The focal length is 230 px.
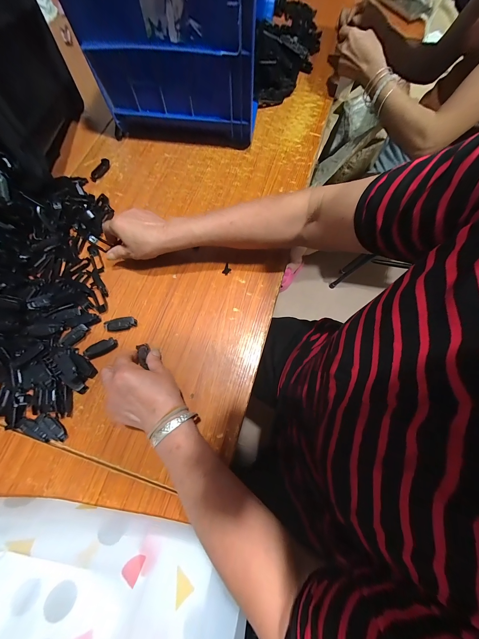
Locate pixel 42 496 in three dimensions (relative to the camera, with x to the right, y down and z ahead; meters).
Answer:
(-0.266, 0.239, 0.306)

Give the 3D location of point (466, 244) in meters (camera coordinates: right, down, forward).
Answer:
(0.173, -0.057, 0.173)

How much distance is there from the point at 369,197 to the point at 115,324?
39.1 centimetres

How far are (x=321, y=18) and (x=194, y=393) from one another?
1362mm

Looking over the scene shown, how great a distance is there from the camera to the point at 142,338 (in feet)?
1.244

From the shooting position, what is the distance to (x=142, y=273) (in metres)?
0.420

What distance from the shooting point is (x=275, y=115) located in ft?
1.775

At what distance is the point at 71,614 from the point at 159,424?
9.06 inches

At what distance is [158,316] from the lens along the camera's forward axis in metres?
0.392

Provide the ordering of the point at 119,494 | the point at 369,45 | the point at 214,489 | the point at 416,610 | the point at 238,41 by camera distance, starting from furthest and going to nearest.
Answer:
the point at 369,45, the point at 238,41, the point at 119,494, the point at 214,489, the point at 416,610

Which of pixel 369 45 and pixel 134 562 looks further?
pixel 369 45

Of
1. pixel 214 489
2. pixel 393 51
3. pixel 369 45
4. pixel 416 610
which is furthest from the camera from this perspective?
pixel 393 51

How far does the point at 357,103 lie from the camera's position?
1.931 ft

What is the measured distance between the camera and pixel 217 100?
1.441 feet

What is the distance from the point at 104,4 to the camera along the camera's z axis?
0.339m

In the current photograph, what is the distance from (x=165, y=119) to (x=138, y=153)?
9.1 cm

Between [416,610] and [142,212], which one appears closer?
[416,610]

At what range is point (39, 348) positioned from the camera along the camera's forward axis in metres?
0.342

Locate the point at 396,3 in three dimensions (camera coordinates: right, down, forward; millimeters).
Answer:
(470, -949, 679)

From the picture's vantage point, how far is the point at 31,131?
0.379m

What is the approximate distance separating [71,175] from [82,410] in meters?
0.481

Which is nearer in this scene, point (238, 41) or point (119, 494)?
point (119, 494)

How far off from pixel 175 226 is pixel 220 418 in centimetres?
30.0
